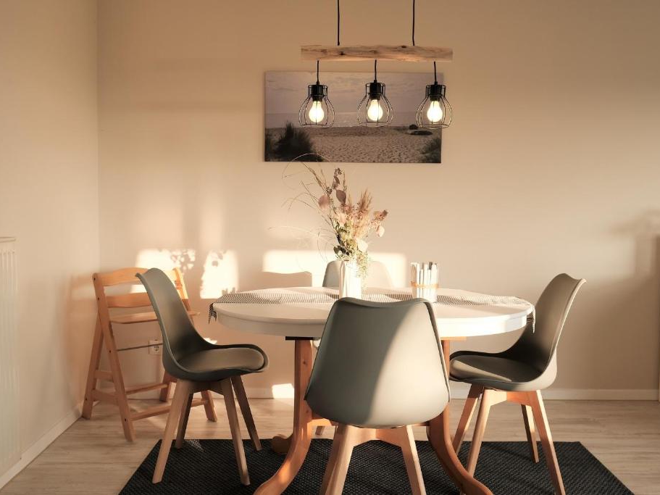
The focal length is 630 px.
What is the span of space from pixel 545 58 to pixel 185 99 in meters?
2.26

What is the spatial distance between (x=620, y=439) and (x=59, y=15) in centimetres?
370

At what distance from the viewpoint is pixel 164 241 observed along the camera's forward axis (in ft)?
13.0

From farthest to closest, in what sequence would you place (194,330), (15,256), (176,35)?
1. (176,35)
2. (194,330)
3. (15,256)

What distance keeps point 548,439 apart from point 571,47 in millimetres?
2504

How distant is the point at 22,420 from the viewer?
9.58 ft

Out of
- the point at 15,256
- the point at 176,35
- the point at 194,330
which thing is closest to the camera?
the point at 15,256

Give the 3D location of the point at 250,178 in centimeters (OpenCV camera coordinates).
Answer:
(-50, -43, 396)

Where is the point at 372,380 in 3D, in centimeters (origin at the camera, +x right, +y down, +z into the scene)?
(14, 44, 211)

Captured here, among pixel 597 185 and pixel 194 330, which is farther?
pixel 597 185

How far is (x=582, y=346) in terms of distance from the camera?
4.06m

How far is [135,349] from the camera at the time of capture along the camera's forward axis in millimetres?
4038

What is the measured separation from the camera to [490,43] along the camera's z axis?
3941mm

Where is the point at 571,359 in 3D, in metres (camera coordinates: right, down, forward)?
(1.55, 0.71, 4.07)

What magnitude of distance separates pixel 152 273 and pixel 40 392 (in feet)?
2.91

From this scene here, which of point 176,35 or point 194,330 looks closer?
point 194,330

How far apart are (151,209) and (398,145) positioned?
1.60 meters

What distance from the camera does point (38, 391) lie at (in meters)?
3.09

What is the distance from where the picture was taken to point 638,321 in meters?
4.06

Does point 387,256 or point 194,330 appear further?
point 387,256

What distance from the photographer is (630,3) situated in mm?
3939

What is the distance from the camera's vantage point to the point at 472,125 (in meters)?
3.97

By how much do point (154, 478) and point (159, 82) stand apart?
2.36 m
